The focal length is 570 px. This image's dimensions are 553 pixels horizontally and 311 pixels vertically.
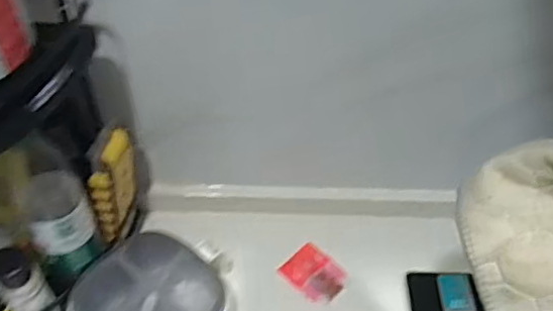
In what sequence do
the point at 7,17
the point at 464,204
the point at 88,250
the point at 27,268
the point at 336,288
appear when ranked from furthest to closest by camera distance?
1. the point at 336,288
2. the point at 88,250
3. the point at 27,268
4. the point at 7,17
5. the point at 464,204

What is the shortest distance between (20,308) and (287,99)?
378 mm

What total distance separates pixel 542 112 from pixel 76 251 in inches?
19.80

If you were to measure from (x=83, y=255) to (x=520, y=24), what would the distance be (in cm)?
49.7

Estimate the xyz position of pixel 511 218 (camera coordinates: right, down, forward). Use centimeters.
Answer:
(13.4, 3.6, 32.9)

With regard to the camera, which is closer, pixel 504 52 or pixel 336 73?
pixel 504 52

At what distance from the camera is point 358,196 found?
0.729 m

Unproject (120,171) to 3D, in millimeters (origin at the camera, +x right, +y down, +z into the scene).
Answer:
(-159, 16, 583)

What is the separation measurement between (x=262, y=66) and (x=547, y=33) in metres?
0.306

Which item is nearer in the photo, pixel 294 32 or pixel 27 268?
pixel 27 268

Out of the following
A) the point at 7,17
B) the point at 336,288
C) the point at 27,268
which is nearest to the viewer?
the point at 7,17

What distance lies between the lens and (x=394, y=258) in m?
0.683

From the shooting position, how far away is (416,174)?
2.328 ft

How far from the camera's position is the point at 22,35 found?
0.431m

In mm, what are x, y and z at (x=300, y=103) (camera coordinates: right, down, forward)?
(29, -64, 714)

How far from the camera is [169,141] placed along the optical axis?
2.292 ft

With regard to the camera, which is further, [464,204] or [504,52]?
[504,52]

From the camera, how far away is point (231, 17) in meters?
0.669

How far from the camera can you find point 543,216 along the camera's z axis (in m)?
0.326

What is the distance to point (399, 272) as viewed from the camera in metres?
0.675

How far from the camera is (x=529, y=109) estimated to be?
61.7 centimetres

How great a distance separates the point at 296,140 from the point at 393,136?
0.394 feet

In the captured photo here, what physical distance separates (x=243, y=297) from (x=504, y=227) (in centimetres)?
38.0
